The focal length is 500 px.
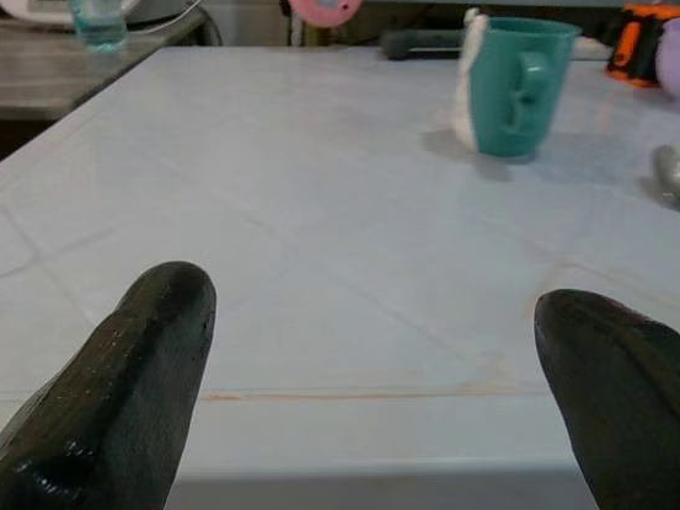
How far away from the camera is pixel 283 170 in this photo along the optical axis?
0.357m

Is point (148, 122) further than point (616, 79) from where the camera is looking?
No

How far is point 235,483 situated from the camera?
0.154m

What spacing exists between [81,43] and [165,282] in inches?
30.94

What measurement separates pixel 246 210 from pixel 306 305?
101mm

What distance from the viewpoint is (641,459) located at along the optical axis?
0.067 meters

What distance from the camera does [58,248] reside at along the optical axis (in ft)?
0.872

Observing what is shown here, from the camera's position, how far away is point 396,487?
0.516ft

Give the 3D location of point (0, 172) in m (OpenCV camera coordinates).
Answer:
(-0.241, -0.058, 0.353)

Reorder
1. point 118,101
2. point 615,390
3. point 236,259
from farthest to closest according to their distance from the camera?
point 118,101 → point 236,259 → point 615,390

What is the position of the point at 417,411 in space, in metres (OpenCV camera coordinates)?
(0.028, 0.056, 0.178)

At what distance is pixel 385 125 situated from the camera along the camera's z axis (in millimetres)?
440

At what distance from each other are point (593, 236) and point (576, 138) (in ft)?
0.575

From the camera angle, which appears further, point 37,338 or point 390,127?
point 390,127

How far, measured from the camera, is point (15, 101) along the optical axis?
1.628 feet

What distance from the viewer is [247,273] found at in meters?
0.248

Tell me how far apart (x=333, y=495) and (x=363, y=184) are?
0.720 feet

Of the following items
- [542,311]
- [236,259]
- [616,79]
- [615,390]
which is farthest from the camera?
[616,79]

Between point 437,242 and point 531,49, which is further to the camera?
point 531,49

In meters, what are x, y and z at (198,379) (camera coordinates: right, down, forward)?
(-0.027, 0.023, 0.093)

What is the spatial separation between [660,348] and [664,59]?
0.569 meters

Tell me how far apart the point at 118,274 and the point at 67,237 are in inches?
2.16

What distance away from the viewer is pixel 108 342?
70 millimetres
